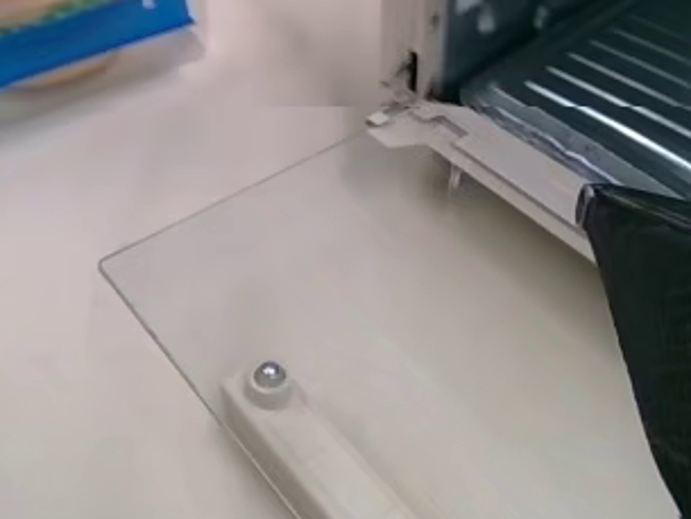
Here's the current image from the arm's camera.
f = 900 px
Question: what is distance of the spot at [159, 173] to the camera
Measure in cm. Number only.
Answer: 37.6

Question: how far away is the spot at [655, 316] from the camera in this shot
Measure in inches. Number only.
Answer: 3.6

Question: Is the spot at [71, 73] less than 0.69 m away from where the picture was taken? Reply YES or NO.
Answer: YES

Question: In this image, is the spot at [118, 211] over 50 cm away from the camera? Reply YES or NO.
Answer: NO

